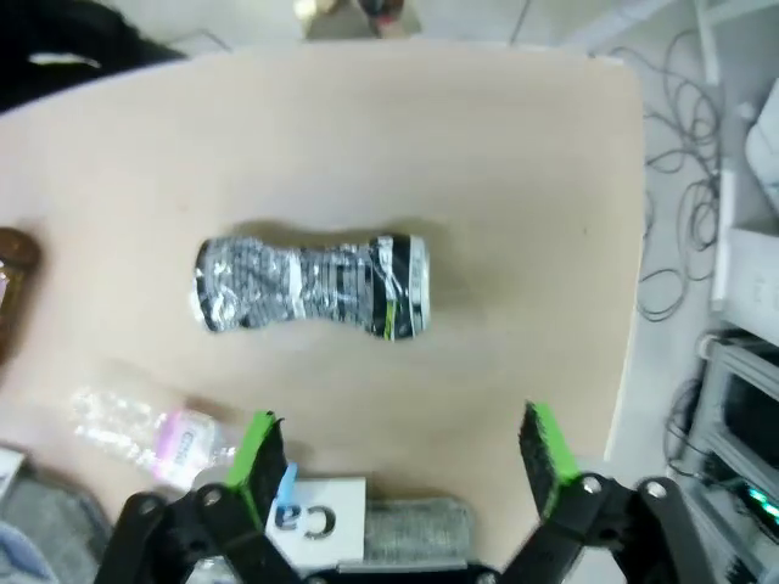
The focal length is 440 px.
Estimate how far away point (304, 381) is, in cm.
29.3
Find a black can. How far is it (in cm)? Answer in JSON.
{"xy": [314, 286], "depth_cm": 23.3}
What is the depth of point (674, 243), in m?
1.10
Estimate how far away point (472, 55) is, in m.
0.24
